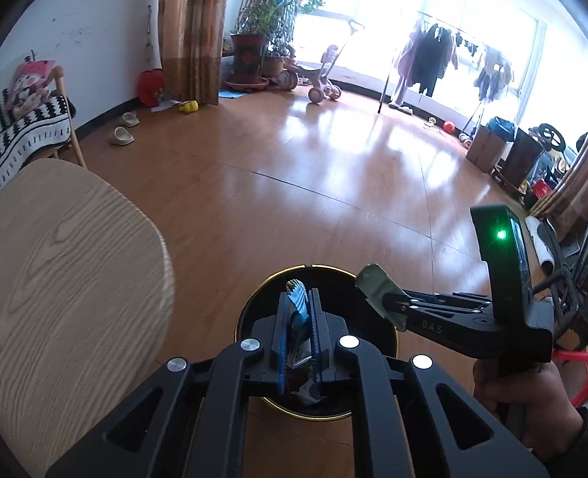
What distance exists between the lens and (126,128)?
125.0cm

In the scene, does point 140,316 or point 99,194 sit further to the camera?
point 99,194

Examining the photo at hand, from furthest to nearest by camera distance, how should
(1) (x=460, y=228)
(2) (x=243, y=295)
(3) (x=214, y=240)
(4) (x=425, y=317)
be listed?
(1) (x=460, y=228) → (3) (x=214, y=240) → (2) (x=243, y=295) → (4) (x=425, y=317)

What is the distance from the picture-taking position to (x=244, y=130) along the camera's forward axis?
4.224 feet

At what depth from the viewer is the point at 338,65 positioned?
2.33 m

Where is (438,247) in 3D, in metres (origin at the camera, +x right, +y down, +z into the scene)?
(0.599, 0.036, 0.851)

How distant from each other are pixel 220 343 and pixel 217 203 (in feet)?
1.68

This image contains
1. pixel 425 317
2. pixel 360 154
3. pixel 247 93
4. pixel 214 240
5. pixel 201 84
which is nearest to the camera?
pixel 425 317

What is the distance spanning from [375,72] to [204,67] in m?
2.03

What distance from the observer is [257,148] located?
45.26 inches

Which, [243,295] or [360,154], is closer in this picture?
[243,295]

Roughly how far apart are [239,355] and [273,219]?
76.0 centimetres

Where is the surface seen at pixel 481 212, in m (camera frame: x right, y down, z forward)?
(0.125, -0.018, 0.120)

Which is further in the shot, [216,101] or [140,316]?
[216,101]

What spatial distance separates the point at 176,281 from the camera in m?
0.61

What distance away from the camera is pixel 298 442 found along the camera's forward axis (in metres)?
0.37

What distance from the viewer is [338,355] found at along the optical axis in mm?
72

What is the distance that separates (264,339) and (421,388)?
0.188 feet

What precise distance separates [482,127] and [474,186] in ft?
2.52

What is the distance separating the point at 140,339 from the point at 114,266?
0.203ft

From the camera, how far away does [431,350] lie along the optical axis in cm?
55.5

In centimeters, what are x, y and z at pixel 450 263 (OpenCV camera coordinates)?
(63.6, 9.9, 80.3)

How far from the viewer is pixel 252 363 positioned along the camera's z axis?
6.9 centimetres
